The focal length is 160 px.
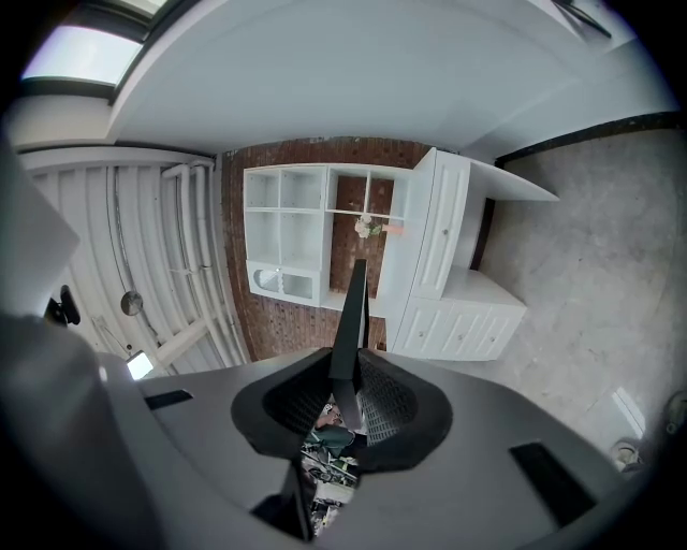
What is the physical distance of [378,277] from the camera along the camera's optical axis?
136.9cm

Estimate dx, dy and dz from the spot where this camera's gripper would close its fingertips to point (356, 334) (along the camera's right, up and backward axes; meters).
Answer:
(0.015, 0.010, -0.001)

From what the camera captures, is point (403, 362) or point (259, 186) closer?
point (403, 362)

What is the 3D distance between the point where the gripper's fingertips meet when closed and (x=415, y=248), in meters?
0.655

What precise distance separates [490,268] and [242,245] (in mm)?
2251

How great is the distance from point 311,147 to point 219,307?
187.5 centimetres

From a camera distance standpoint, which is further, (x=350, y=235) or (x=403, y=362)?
(x=350, y=235)

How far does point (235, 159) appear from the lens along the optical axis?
1.198 metres

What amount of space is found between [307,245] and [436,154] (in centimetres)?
106.8

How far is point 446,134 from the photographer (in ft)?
2.438

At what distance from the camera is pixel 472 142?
2.343 feet

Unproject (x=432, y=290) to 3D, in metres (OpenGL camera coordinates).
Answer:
(0.378, -0.081, -0.665)

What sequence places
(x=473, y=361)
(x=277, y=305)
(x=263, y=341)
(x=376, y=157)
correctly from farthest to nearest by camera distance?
(x=263, y=341)
(x=277, y=305)
(x=376, y=157)
(x=473, y=361)

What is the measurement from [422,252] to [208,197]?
1845 millimetres

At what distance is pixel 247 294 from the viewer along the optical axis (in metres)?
1.724

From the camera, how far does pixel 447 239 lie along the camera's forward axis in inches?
22.81

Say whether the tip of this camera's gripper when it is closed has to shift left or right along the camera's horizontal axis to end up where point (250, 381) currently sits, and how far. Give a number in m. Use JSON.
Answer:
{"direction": "left", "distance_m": 0.036}

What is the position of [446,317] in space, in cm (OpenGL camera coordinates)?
(48.5, -22.0, -70.3)

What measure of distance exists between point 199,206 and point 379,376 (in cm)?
181.4

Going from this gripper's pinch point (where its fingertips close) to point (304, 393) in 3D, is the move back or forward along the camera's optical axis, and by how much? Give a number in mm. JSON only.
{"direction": "back", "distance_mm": 32}

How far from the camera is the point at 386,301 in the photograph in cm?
121.7

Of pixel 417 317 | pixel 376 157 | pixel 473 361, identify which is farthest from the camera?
pixel 376 157

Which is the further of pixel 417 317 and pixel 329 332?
pixel 329 332

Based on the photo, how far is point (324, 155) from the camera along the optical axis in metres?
1.099

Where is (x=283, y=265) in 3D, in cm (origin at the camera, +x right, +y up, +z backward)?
(-45.2, 4.6, -114.2)

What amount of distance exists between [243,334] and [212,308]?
64.8cm

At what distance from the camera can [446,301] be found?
0.673m
